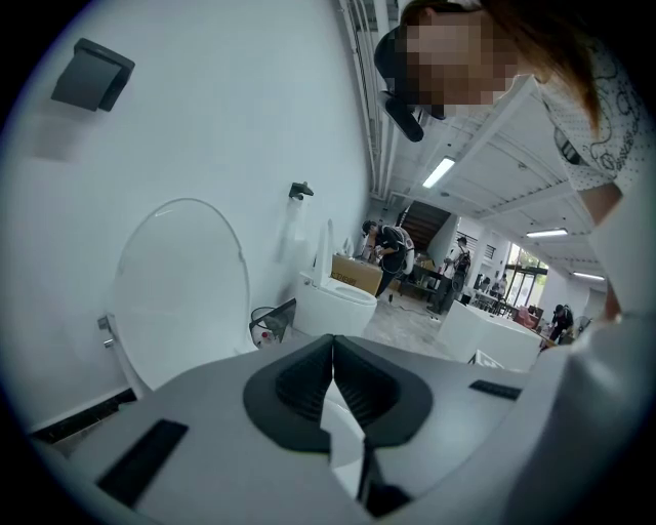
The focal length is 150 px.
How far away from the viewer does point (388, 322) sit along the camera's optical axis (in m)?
2.023

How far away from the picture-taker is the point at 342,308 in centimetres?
114.6

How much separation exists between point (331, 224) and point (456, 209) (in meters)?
4.297

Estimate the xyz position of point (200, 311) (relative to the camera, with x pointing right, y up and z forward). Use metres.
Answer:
(-0.308, -0.117, 0.301)

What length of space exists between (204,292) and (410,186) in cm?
451.9

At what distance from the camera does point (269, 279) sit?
108.6 cm

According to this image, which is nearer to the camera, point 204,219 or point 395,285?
point 204,219

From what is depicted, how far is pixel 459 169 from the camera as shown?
1977 millimetres

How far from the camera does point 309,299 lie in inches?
46.77

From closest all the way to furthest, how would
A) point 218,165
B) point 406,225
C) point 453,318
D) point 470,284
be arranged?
point 218,165
point 453,318
point 470,284
point 406,225

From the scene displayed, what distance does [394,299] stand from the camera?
3094mm

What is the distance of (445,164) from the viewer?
1.848 metres

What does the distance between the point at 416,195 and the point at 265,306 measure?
4452 millimetres

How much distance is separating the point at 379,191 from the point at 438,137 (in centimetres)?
225.5

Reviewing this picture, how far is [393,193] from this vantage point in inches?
153.24

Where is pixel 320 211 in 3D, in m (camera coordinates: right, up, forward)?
(-0.091, 0.526, 1.553)

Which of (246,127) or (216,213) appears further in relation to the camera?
(246,127)

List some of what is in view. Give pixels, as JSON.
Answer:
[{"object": "lid", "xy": [181, 274]}]
